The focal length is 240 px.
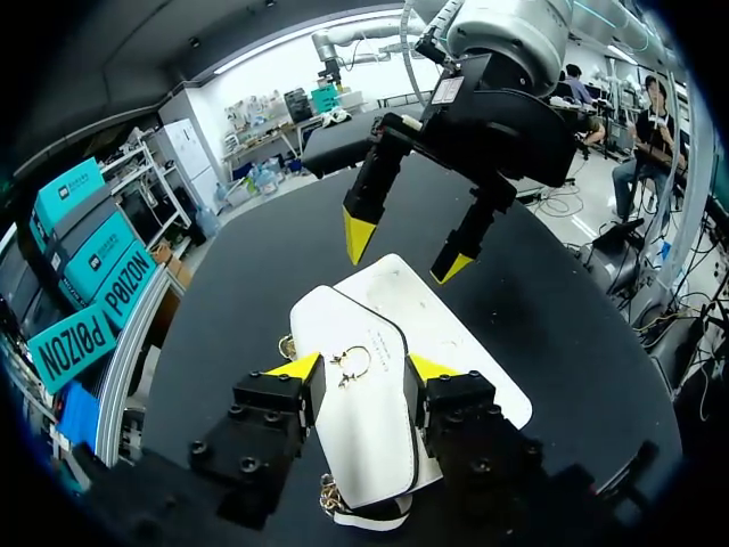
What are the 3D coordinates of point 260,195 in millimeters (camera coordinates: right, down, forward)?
(-1728, -1275, 3620)

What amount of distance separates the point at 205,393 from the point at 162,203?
384.1 cm

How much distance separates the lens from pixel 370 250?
1.192 feet

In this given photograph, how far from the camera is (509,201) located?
0.178m

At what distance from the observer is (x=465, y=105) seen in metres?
0.113

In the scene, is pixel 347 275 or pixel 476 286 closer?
pixel 476 286

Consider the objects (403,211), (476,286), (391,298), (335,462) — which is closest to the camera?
(335,462)

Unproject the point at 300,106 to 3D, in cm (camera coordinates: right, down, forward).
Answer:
(-118.2, -306.4, 359.4)

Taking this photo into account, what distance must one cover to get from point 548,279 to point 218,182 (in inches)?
196.98

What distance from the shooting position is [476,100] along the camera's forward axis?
105 millimetres

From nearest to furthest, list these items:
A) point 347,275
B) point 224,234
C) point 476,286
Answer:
1. point 476,286
2. point 347,275
3. point 224,234

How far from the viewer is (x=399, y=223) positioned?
39.1 centimetres

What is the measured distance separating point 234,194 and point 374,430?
4379 millimetres

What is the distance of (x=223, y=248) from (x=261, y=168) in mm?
3769

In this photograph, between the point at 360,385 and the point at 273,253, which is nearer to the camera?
the point at 360,385

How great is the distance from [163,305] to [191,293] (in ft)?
1.889

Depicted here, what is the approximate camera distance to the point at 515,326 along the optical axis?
20.6 cm

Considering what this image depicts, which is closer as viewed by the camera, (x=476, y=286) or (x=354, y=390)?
(x=354, y=390)

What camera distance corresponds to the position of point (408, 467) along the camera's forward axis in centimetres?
10.7

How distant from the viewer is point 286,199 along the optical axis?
652mm

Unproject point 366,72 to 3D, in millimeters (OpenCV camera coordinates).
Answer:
(41, -3715, 3354)

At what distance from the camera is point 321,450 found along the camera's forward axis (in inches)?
6.82

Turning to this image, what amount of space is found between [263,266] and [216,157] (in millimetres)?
4807
